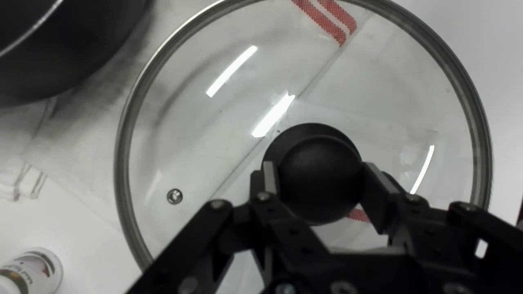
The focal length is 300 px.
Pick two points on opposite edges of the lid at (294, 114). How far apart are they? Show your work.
True size ~ 23.9 cm
Edges: (116, 146), (472, 83)
Size in the image = sqrt((472 - 116)**2 + (146 - 83)**2) = 362 px
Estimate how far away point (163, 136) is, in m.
0.261
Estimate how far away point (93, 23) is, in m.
0.180
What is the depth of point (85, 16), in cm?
16.9
